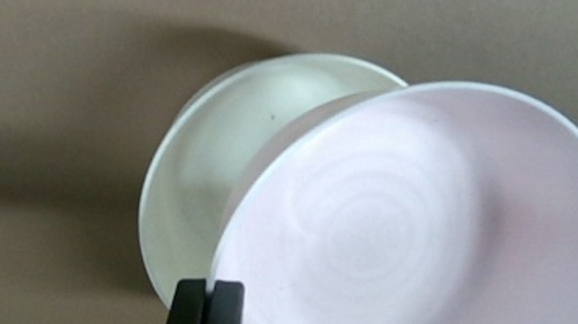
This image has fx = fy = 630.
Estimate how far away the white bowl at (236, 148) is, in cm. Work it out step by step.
Actual size ≈ 9.9 cm
Edges: (140, 242), (337, 55)
Size in pixels = √((337 − 140)² + (242 − 55)²) = 272 px
Distance = focal length × actual size / size in pixels = 630 × 9.9 / 272 = 22.9 cm
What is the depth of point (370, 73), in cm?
23.6
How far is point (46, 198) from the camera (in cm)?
24.1
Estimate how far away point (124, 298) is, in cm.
25.9
